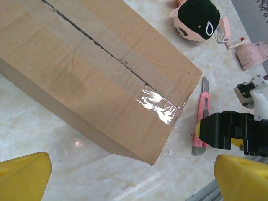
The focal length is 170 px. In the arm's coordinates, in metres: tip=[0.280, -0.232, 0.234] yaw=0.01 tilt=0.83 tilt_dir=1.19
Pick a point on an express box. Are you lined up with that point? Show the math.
Express box: pixel (105, 71)
Going straight down, the gripper lands at: (83, 154)
Gap right in the picture ~ -0.007 m, after correcting for the viewing angle (in raw pixels, the point is right of the landing spot)
Gap up in the picture ~ 0.080 m
Picture right, in the arm's axes = (cos(yaw), sin(yaw)) = (cos(0.01), sin(0.01)) = (1.000, 0.010)
Picture up, in the arm's axes = (-sin(yaw), cos(yaw)) = (-0.010, 1.000)
Move = gap right * picture right + gap up * picture up = -0.007 * (1.000, 0.010) + 0.080 * (-0.010, 1.000) = (-0.008, 0.080) m
Target = tip + move = (0.280, -0.232) + (-0.008, 0.080) = (0.272, -0.152) m
Length of the move = sqrt((-0.008)**2 + 0.080**2) = 0.080 m
Lined up (within 0.02 m)? 0.080 >= 0.02, so no
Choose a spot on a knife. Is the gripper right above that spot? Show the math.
Knife: pixel (202, 105)
Going straight down, the gripper lands at: (83, 154)
Gap right in the picture ~ 0.270 m
Gap up in the picture ~ 0.116 m
Picture right, in the arm's axes = (cos(yaw), sin(yaw)) = (cos(0.01), sin(0.01)) = (1.000, 0.010)
Picture up, in the arm's axes = (-sin(yaw), cos(yaw)) = (-0.010, 1.000)
Move = gap right * picture right + gap up * picture up = 0.270 * (1.000, 0.010) + 0.116 * (-0.010, 1.000) = (0.269, 0.119) m
Target = tip + move = (0.280, -0.232) + (0.269, 0.119) = (0.549, -0.113) m
Length of the move = sqrt(0.269**2 + 0.119**2) = 0.294 m
Lined up (within 0.02 m)? 0.294 >= 0.02, so no
